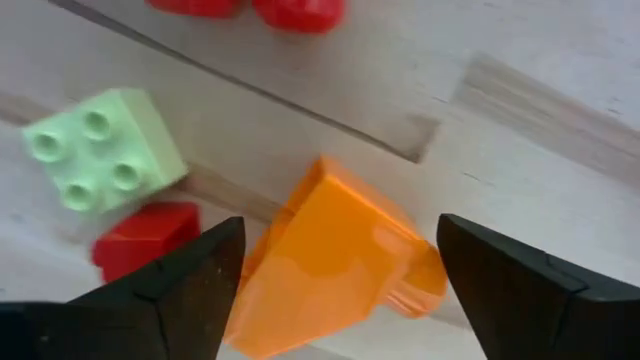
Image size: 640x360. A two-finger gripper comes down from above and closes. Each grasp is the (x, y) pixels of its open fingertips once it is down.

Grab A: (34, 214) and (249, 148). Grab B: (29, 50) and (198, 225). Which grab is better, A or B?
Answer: A

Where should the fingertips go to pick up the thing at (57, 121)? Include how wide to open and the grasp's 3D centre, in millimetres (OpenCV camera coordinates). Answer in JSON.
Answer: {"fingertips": [[29, 161], [218, 140]], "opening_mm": 66, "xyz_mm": [-67, -9, 110]}

